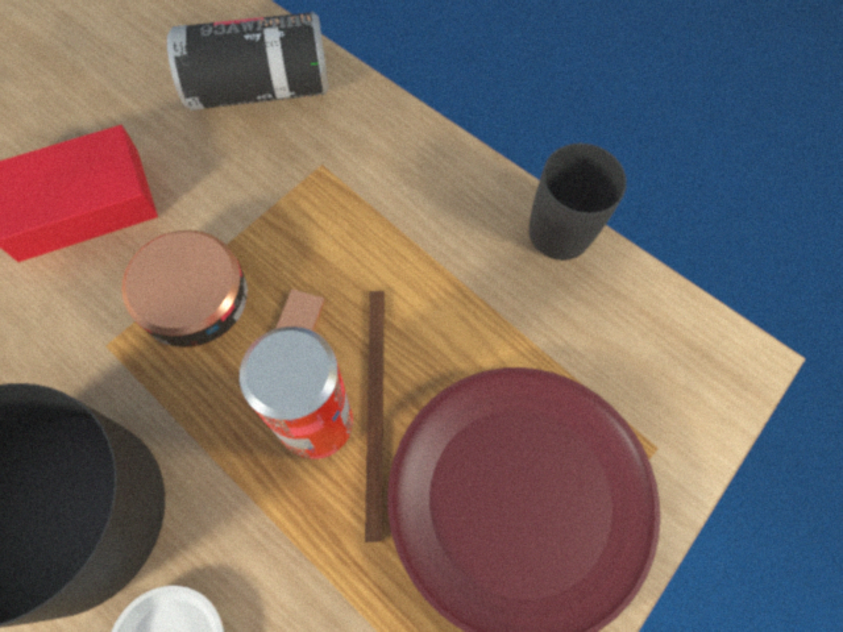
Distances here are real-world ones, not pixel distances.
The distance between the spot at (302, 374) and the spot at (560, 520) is 219 millimetres.
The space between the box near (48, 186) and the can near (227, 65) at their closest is 51 millimetres.
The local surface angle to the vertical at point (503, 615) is 65°.
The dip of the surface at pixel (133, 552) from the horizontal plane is 89°.
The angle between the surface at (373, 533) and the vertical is 90°.
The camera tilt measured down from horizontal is 68°.
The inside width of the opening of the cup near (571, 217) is 57 millimetres.
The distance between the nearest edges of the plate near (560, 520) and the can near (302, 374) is 36 millimetres.
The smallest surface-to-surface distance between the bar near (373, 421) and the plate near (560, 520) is 13 millimetres.
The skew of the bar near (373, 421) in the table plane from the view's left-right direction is 89°.
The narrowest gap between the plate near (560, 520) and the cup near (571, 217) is 99 millimetres.
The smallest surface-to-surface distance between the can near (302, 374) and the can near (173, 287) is 72 millimetres.
